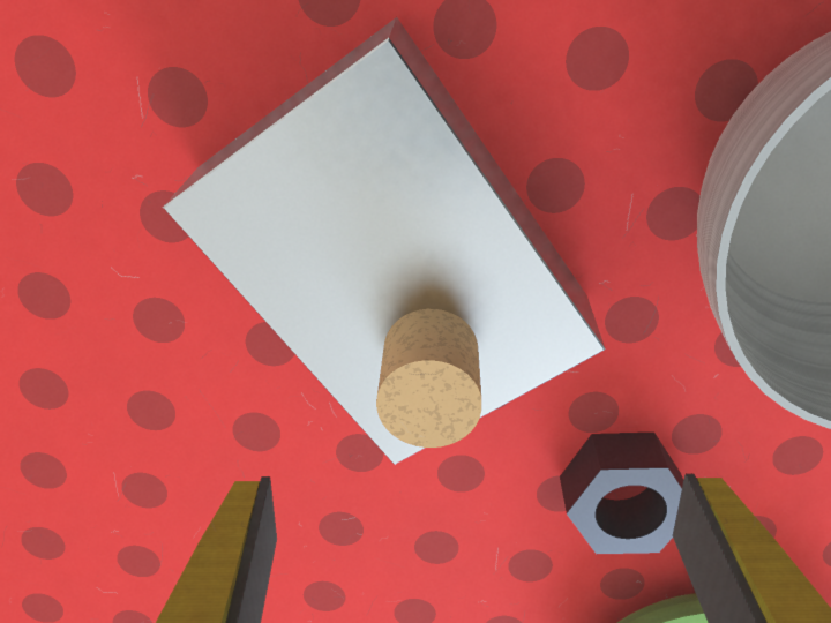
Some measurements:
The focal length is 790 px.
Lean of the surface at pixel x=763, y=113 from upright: 4 degrees
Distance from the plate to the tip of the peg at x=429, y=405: 2.8 cm
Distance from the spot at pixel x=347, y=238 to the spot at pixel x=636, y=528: 15.5 cm
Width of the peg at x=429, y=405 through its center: 2.8 cm
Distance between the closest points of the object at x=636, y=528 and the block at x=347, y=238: 4.9 cm
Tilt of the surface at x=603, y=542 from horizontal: 0 degrees
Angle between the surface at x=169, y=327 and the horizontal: 0 degrees
